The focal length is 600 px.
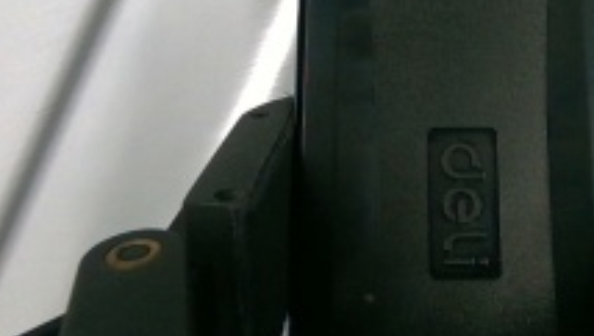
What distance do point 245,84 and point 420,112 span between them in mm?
56

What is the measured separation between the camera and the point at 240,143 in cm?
8.3

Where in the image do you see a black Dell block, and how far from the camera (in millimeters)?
(453, 48), 79 millimeters

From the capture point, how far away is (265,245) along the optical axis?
73 mm

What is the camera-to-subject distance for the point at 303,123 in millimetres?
83

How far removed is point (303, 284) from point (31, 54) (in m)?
0.096

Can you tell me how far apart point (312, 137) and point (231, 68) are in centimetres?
5.2

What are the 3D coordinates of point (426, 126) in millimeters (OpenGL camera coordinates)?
(17, 6, -79)

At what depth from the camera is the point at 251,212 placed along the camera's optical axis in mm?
69

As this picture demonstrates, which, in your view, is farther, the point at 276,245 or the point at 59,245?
the point at 59,245

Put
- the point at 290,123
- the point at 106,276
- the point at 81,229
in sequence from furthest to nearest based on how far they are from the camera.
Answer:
the point at 81,229 > the point at 290,123 > the point at 106,276

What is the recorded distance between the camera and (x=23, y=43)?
146 mm

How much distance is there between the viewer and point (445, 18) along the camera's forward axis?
0.261 feet

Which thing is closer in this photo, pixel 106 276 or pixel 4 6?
pixel 106 276

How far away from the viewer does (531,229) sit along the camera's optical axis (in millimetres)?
75

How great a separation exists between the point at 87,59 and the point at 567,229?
0.354ft

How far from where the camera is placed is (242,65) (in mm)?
128

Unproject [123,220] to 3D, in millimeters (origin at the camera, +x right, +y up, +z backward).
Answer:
(-35, -10, -133)
